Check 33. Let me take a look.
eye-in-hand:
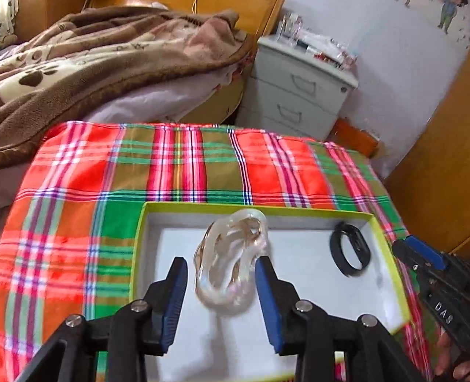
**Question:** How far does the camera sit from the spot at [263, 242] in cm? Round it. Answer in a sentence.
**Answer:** I'd say 18 centimeters.

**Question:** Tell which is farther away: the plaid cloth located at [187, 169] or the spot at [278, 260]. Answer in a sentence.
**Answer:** The plaid cloth located at [187, 169], it's more distant.

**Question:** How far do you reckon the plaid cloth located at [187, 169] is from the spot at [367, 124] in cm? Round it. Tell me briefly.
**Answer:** roughly 115 centimeters

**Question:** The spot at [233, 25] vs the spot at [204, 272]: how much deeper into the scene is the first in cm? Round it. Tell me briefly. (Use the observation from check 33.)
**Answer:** Roughly 55 centimeters.

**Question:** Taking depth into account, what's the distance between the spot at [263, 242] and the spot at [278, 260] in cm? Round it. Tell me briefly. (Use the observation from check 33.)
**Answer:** ~5 centimeters

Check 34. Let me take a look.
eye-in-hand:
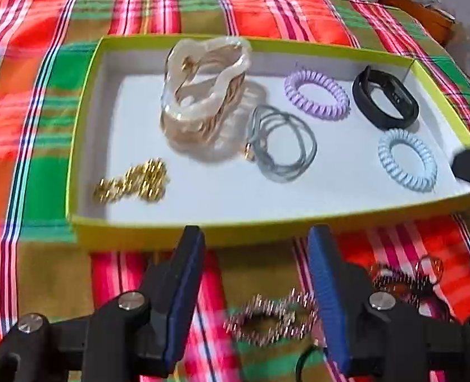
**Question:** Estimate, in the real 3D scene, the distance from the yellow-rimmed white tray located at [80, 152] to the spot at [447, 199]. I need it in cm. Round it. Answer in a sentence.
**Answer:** That's roughly 22 centimeters.

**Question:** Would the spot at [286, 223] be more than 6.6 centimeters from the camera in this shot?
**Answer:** Yep.

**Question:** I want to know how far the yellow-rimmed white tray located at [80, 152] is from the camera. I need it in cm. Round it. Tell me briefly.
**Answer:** Depth: 17 centimeters.

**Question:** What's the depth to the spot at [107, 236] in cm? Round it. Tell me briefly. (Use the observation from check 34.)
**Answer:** Around 15 centimeters.

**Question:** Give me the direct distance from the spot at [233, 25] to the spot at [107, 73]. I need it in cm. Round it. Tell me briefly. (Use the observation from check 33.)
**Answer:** About 58 centimeters, straight-line.

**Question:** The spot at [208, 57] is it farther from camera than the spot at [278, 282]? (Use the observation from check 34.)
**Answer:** Yep.

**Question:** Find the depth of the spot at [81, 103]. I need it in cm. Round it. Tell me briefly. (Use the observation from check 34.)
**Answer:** Close to 18 centimeters.

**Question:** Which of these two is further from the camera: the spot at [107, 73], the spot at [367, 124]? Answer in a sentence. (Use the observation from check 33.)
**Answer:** The spot at [367, 124] is the more distant one.

